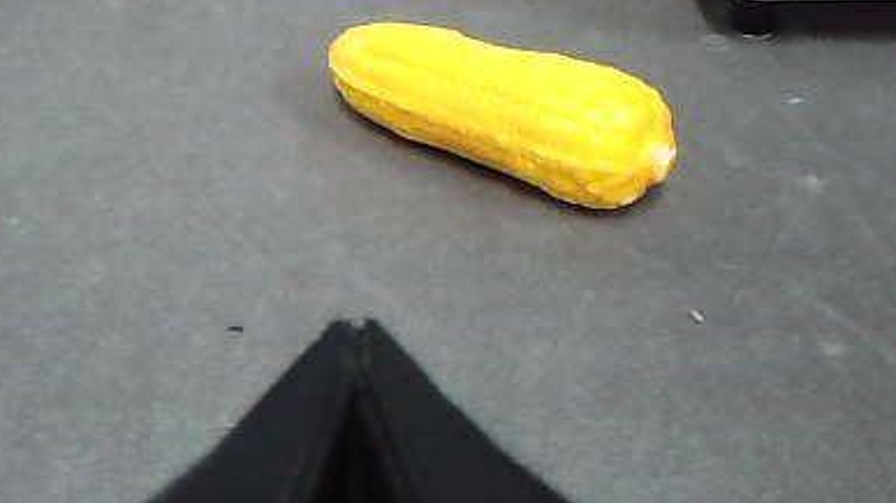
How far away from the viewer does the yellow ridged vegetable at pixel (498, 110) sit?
0.345 m

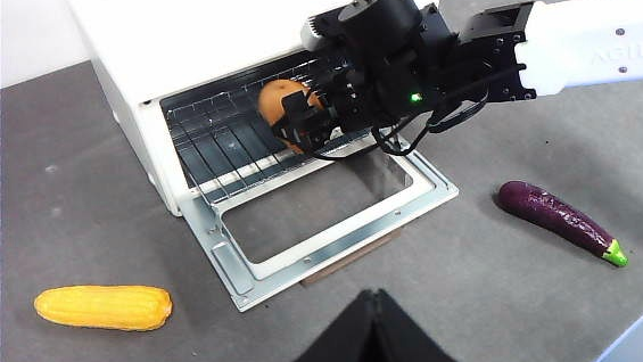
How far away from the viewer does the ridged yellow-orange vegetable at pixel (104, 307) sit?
0.518 m

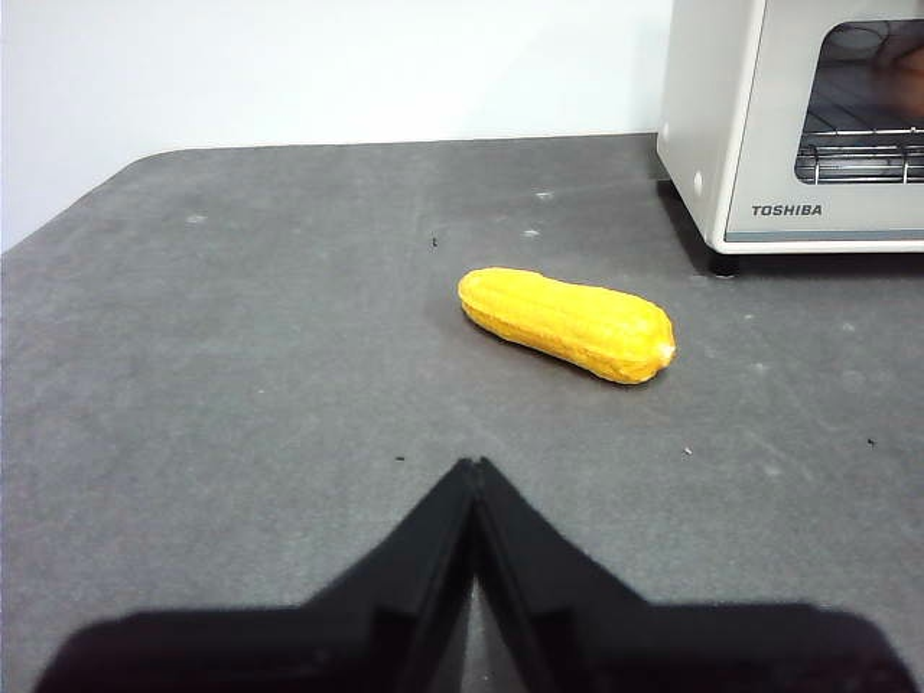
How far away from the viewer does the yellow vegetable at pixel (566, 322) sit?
0.343 m

